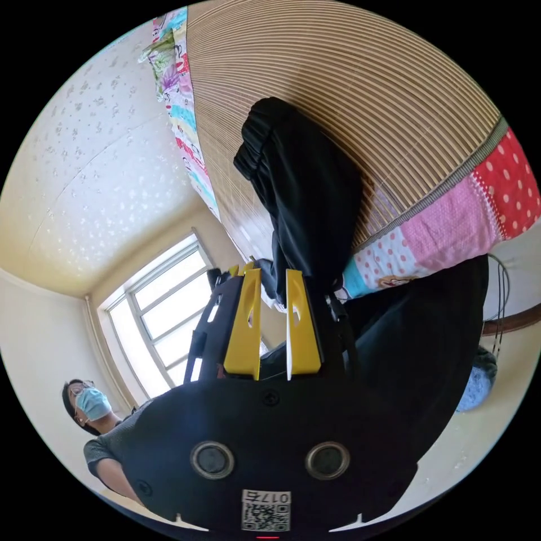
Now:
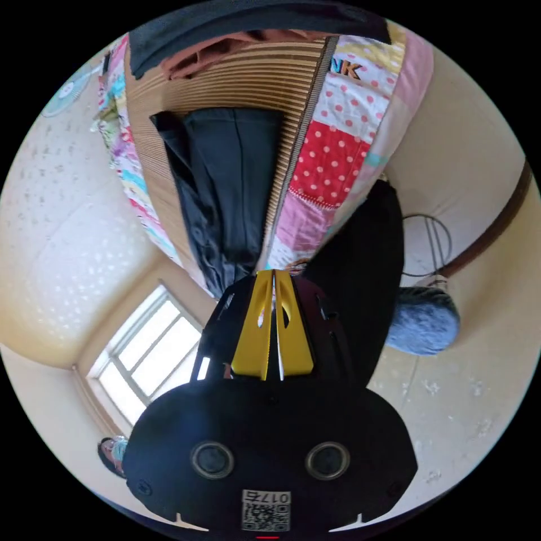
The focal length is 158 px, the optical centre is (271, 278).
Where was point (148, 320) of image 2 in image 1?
[172, 266]
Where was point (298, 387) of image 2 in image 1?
on the gripper
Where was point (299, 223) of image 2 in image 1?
[460, 233]
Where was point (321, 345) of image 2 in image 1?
on the gripper
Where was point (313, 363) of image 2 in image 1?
on the gripper
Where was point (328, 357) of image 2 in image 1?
on the gripper
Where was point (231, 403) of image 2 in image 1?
on the gripper
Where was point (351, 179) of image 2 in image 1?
moved
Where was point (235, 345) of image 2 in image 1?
on the gripper
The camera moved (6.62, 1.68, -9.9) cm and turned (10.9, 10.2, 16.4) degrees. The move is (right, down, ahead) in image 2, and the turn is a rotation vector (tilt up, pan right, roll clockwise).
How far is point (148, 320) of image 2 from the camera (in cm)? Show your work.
Same point in image 1: (172, 266)
Lens distortion: too large to triangulate
Depth by eye: about 127.9 cm
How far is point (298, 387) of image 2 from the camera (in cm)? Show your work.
Same point in image 1: it moves with the camera, so can't triangulate
Depth by eye: about 4.8 cm
